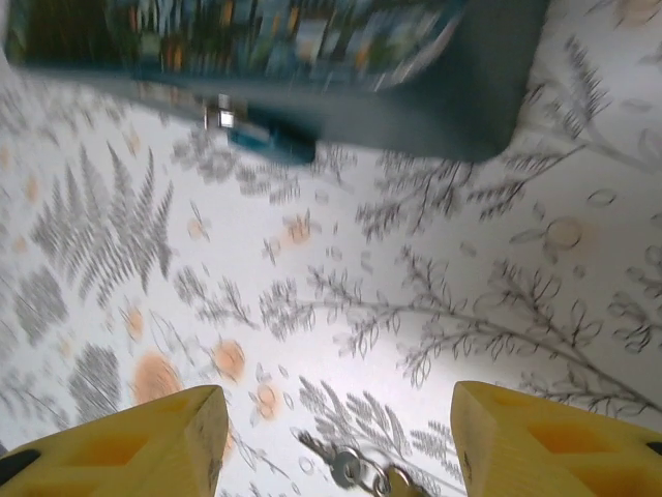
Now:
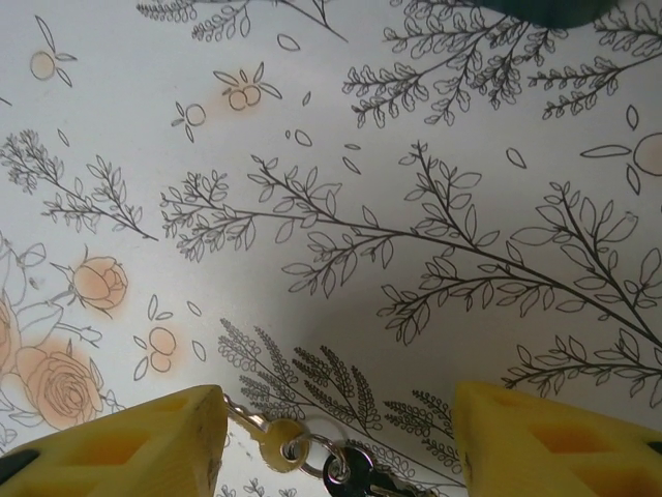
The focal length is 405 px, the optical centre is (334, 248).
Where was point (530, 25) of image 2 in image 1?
[460, 163]
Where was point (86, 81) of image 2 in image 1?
[216, 234]
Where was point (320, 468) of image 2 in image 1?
[370, 485]
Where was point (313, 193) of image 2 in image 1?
[346, 286]
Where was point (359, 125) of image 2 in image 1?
[367, 241]
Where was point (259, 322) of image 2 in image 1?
[322, 377]
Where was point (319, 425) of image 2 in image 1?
[369, 452]
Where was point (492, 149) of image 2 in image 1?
[452, 245]
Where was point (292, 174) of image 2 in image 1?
[332, 275]
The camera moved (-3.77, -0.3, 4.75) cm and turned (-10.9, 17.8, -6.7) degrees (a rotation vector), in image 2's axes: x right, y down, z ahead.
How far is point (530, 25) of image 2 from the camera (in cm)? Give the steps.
Match in image 1: (460, 163)
Lens distortion: small
With the camera's turn undone = (460, 163) rotated by (10.9, -17.8, 6.7) degrees = (347, 93)
Parallax in x = 347 - 530 = -183 px
Pixels from centre = 347 - 334 = 13 px
Depth = (focal length * move right - pixels from centre * move ahead) / parallax = (405 * (-3.77) - 13 * 4.75) / (-183) = (-1526.85 - 61.75) / (-183) = -1588.6 / (-183) = 8.7 cm
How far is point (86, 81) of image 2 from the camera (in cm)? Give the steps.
Match in image 1: (216, 234)
Lens distortion: small
With the camera's turn undone = (216, 234) rotated by (10.9, -17.8, 6.7) degrees = (62, 121)
Parallax in y = 121 - 81 = 40 px
Pixels from centre = 121 - 248 = -127 px
Depth = (focal length * move down - pixels from centre * move ahead) / parallax = (405 * (-0.3) - (-127) * 4.75) / 40 = (-121.5 - (-603.25)) / 40 = 481.75 / 40 = 12.0 cm
